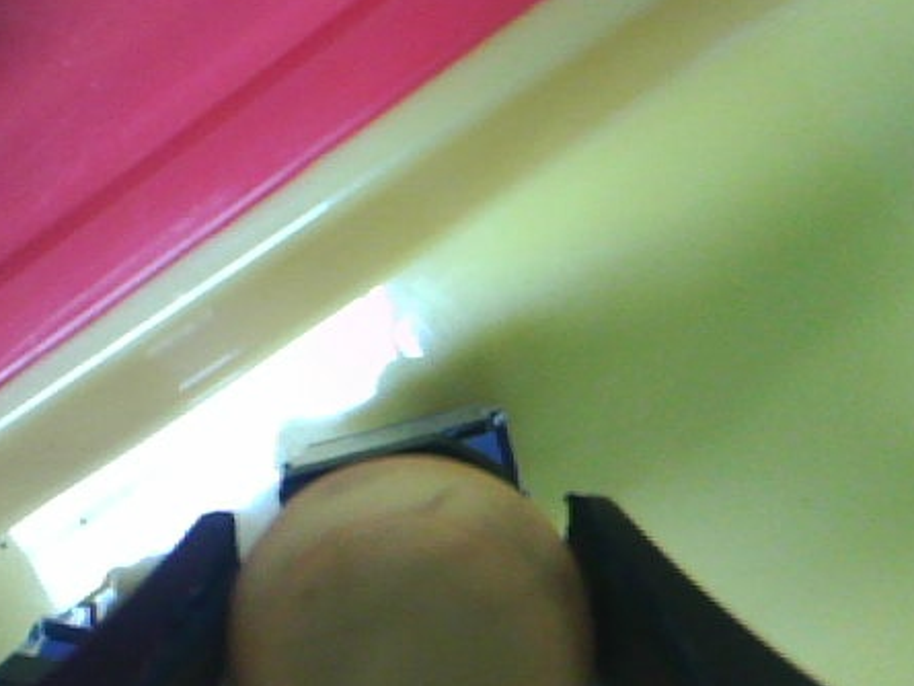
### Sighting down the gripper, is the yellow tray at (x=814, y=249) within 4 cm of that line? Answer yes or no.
No.

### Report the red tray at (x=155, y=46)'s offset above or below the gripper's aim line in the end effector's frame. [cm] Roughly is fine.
You'd move 5 cm up.

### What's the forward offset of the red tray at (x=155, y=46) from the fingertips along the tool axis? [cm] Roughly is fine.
10 cm forward.

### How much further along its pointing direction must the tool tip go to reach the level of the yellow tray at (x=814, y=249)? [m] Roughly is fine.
0.07 m in the pointing direction.

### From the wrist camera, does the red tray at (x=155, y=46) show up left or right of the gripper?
The red tray at (x=155, y=46)? left.

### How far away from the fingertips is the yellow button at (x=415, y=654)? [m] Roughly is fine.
0.02 m away.

